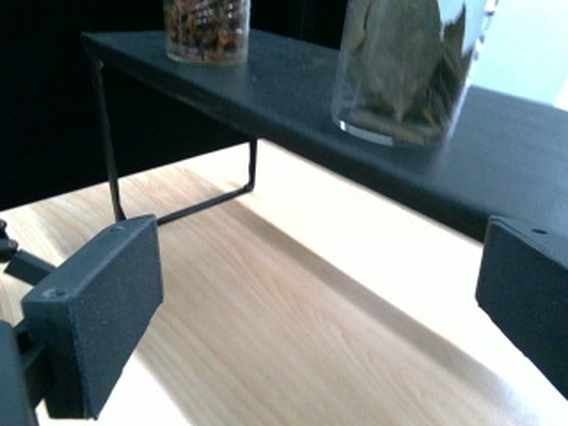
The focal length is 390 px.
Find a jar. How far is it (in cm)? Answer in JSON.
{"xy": [409, 39], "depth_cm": 16.1}
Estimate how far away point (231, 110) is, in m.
0.22
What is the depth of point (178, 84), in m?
0.26
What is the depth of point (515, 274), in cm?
8.5
